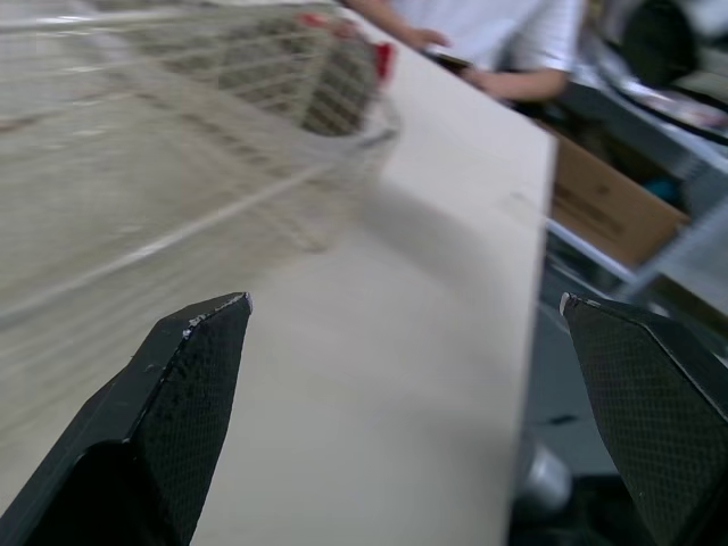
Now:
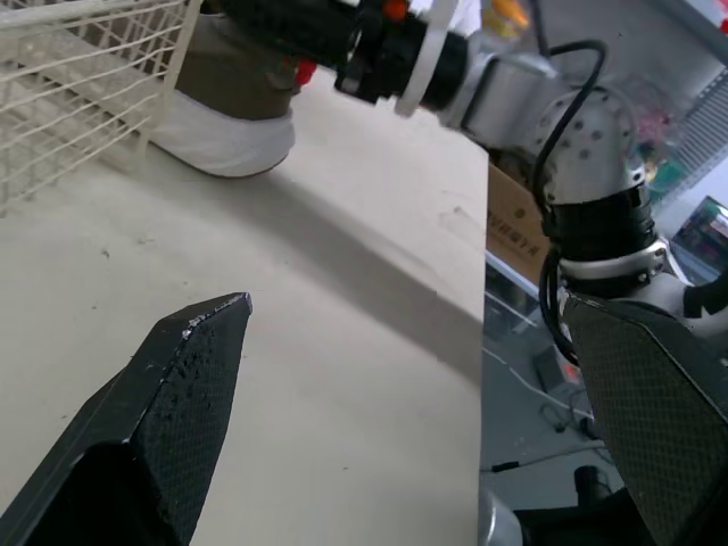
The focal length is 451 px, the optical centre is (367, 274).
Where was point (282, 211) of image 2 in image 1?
[363, 203]
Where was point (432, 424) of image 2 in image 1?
[478, 362]
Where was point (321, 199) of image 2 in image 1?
[393, 192]
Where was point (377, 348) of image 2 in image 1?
[436, 306]
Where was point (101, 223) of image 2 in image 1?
[244, 218]
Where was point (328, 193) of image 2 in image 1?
[399, 187]
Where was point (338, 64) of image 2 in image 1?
moved
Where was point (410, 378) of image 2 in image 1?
[462, 328]
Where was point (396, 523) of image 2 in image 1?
[445, 420]
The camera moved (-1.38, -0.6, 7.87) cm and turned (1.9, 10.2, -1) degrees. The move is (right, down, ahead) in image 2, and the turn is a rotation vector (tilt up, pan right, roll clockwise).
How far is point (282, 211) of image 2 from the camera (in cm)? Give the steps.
Same point in image 1: (363, 203)
Lens distortion: small
Corrected for the turn = (363, 203) rotated by (-1.9, -10.2, 1) degrees = (283, 216)
Shift in y = 216 - 211 = 5 px, too small to triangulate
Estimated depth: about 27.5 cm
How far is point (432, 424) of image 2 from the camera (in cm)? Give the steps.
Same point in image 1: (478, 362)
Lens distortion: small
Corrected for the turn = (478, 362) rotated by (-1.9, -10.2, 1) degrees = (394, 376)
Shift in y = 376 - 424 = -48 px
Pixels from centre = 376 - 274 = 102 px
Depth = (focal length * move down - pixels from centre * move ahead) / shift = (451 * (-0.6) - 102 * 7.87) / (-48) = (-270.6 - 802.74) / (-48) = -1073.34 / (-48) = 22.4 cm
